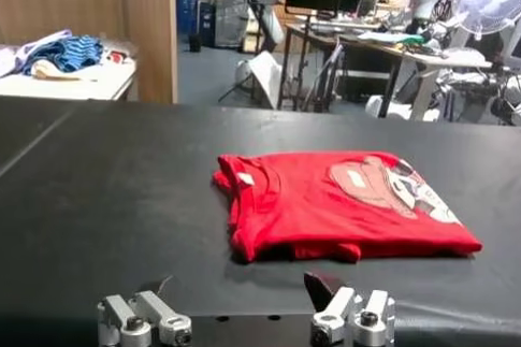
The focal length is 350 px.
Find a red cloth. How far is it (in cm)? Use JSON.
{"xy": [347, 206], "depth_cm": 40.5}
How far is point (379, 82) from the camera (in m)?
3.797
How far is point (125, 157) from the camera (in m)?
0.537
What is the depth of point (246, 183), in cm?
41.8
